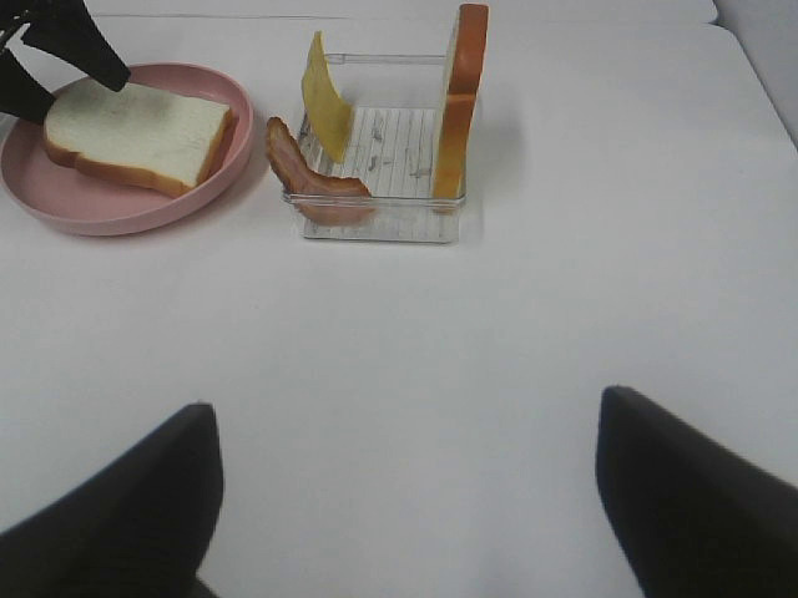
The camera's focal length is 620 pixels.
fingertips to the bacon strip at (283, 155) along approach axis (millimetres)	341
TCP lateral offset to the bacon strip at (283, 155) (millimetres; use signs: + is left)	+74
